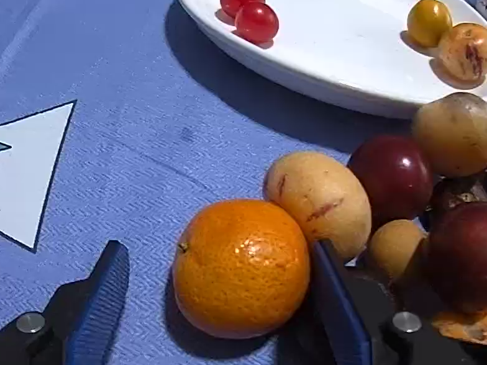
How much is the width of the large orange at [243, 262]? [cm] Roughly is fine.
4 centimetres.
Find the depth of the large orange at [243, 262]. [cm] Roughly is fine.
10 centimetres.
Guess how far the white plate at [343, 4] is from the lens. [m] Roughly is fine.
0.29 metres.
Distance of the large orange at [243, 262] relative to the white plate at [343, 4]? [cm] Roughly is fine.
27 centimetres.
